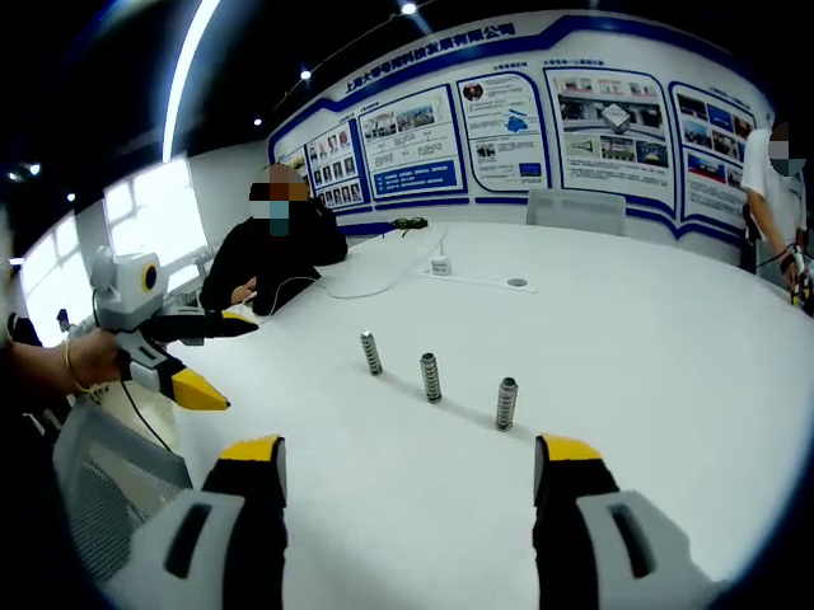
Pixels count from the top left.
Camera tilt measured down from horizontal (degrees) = 26
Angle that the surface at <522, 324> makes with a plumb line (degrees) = 90
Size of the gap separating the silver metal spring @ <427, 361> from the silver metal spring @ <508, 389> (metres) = 0.065
